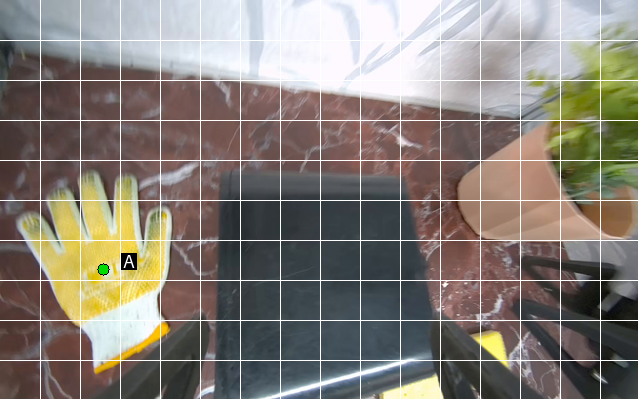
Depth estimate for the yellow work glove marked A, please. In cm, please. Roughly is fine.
29cm.
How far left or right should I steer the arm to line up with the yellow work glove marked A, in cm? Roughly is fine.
Left by 28cm.
